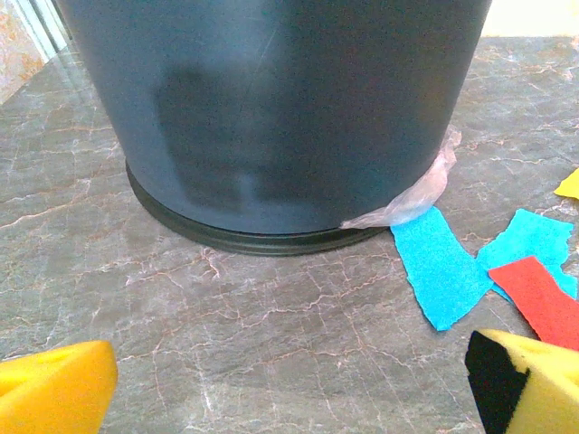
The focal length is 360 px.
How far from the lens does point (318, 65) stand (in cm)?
12.6

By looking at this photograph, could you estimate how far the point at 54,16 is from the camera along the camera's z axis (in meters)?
0.391

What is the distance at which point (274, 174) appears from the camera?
16.2 centimetres

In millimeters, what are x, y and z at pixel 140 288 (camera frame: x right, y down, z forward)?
(-78, 38, 191)

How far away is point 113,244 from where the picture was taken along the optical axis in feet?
0.692

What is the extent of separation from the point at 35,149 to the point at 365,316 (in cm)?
27.4

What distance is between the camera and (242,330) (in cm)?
17.4

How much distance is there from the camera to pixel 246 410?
0.493 feet

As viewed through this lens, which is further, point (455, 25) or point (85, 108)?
point (85, 108)

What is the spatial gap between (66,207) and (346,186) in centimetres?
18.4

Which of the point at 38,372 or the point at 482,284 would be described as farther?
the point at 482,284

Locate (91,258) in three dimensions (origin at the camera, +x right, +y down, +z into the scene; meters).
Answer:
(-0.112, 0.023, 0.205)

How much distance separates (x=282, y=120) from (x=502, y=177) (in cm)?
17.6

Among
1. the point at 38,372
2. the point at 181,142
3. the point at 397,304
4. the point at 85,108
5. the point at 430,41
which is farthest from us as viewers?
the point at 85,108

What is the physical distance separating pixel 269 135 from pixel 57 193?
0.586ft

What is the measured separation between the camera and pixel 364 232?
205 millimetres

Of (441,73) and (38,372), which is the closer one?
(38,372)

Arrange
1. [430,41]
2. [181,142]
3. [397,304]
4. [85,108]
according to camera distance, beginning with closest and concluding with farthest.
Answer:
[430,41]
[181,142]
[397,304]
[85,108]

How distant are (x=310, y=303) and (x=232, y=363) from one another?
0.157 feet

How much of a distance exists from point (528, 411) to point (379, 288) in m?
0.116

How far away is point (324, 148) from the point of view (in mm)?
153

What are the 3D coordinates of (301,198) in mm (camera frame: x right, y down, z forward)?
(8, -9, 174)

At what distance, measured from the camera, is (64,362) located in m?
0.078
